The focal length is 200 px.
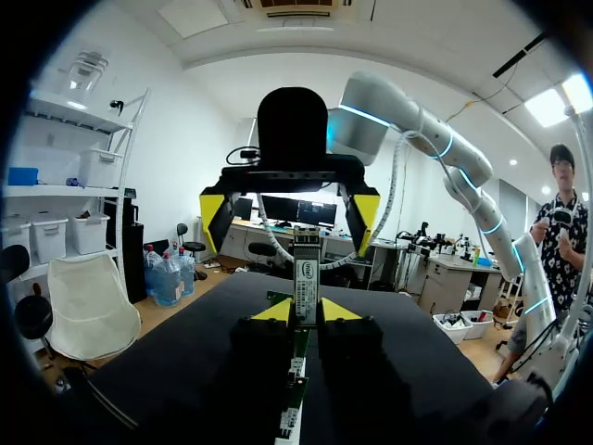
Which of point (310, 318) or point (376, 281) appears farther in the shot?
point (376, 281)

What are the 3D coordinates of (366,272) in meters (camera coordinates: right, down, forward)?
(0.890, 0.664, 2.703)

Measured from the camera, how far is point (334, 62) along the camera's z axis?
1.399 metres

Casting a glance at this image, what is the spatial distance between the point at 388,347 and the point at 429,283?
1.830 metres

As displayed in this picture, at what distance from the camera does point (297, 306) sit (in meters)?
0.099

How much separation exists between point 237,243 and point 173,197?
4.779 ft

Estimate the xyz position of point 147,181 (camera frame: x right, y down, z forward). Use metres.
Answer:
(-1.747, -0.503, 1.592)

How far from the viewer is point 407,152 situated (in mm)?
2794

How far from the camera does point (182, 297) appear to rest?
63.52 inches

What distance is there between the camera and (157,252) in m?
1.850

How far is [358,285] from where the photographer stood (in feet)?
8.953

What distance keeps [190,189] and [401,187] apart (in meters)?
3.224

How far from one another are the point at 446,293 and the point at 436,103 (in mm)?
2076

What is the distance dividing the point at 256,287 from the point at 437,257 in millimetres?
2108

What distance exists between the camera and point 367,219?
12.4 centimetres

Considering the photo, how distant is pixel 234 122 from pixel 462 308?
14.697 feet

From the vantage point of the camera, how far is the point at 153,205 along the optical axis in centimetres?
174.3

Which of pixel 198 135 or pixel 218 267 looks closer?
pixel 198 135

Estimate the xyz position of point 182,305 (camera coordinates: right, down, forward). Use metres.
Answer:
(-1.174, 0.749, 1.474)

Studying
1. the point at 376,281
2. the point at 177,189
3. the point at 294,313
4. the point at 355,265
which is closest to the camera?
the point at 294,313

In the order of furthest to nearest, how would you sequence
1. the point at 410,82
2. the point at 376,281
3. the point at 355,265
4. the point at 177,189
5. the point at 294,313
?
the point at 355,265
the point at 376,281
the point at 177,189
the point at 410,82
the point at 294,313

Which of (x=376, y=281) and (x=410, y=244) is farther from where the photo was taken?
(x=376, y=281)

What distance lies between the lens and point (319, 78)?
173.0 centimetres
